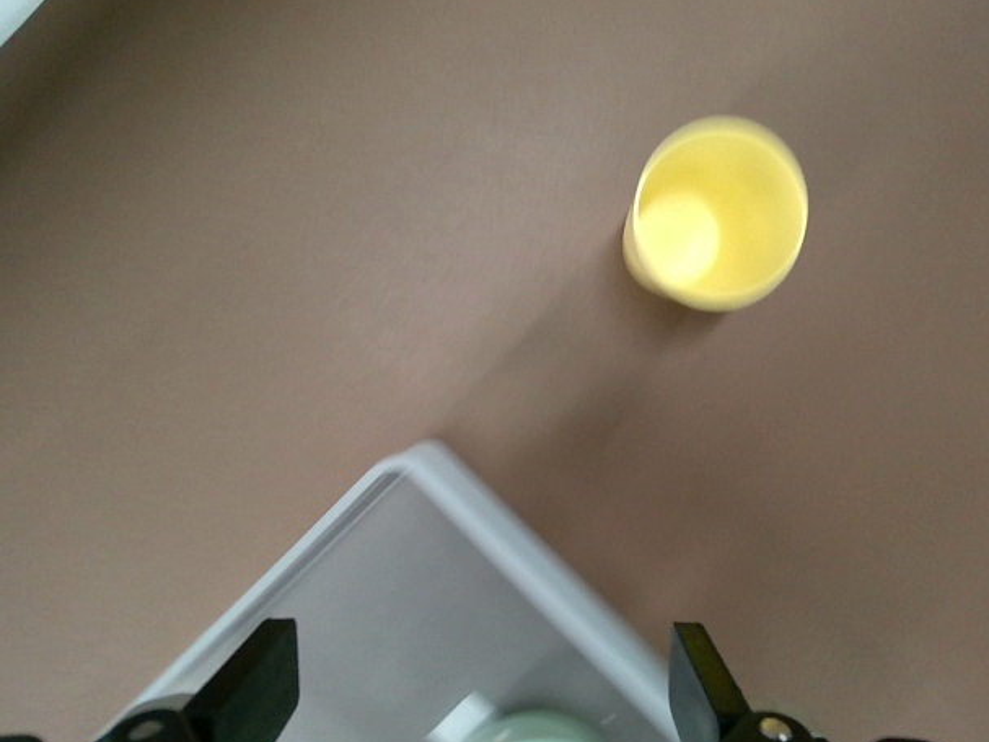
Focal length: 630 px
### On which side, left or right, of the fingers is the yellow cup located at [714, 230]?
right

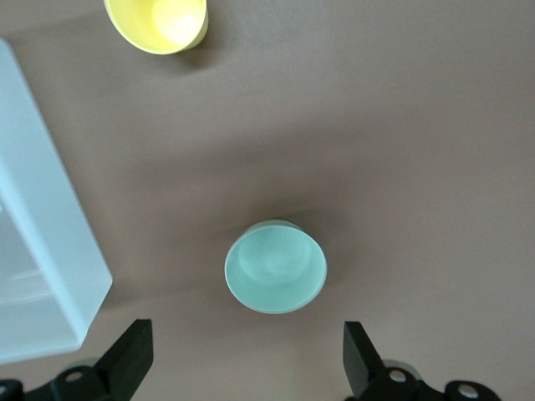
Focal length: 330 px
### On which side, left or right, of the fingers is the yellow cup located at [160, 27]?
left

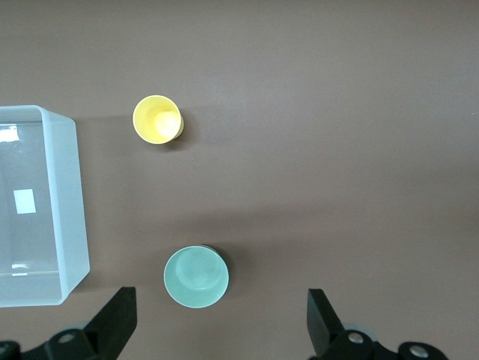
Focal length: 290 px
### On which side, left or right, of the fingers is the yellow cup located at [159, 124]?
left

